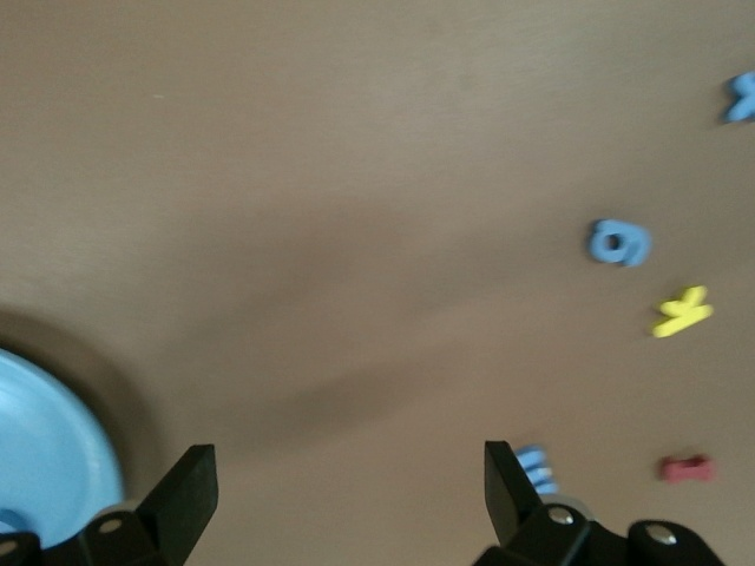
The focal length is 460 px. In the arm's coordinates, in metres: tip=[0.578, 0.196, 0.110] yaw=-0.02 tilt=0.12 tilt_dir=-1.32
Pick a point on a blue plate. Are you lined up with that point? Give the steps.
Blue plate: pixel (59, 462)
Where the gripper would land: (353, 341)
Offset right in the image ≈ -0.182 m
Offset up in the image ≈ -0.071 m
Image right, in the arm's axes = (cos(yaw), sin(yaw)) = (cos(-0.02), sin(-0.02)) = (1.000, -0.020)
Image up, in the arm's axes = (-sin(yaw), cos(yaw)) = (0.020, 1.000)
Move = offset right × image right + offset up × image up = -0.182 × (1.000, -0.020) + (-0.071) × (0.020, 1.000) = (-0.183, -0.067) m
New position = tip + move = (0.578, 0.196) + (-0.183, -0.067) = (0.395, 0.129) m
Distance to move = √((-0.183)² + (-0.067)²) = 0.195 m
Lined up (within 0.02 m)? 0.195 ≥ 0.02, so no
